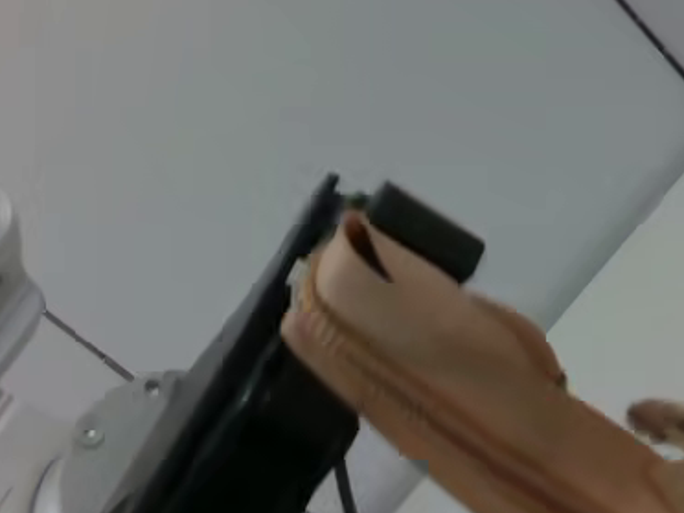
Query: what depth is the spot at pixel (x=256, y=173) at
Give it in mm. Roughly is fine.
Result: approx. 712 mm
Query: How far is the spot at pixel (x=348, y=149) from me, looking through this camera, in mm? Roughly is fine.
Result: approx. 727 mm
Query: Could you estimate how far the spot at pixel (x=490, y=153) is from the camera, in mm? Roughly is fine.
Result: approx. 755 mm
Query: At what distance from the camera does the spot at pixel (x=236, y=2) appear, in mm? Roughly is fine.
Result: approx. 689 mm
